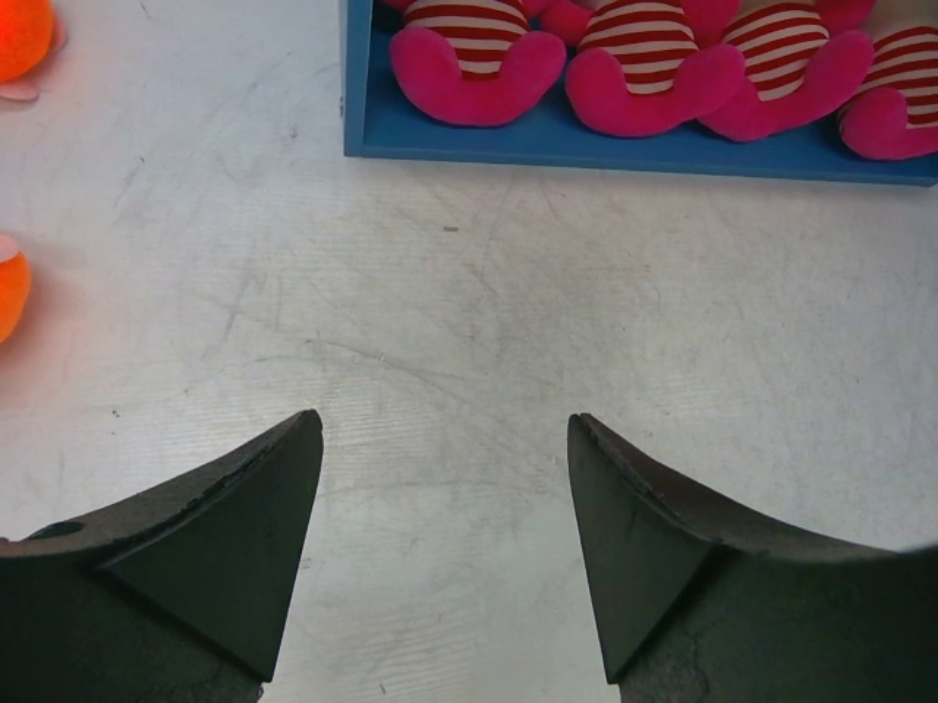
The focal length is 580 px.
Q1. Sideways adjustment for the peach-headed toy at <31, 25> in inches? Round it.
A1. 10 inches to the left

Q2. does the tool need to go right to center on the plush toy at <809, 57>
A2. yes

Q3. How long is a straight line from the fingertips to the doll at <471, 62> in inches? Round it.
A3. 11 inches

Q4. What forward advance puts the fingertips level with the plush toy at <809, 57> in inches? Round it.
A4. 13 inches

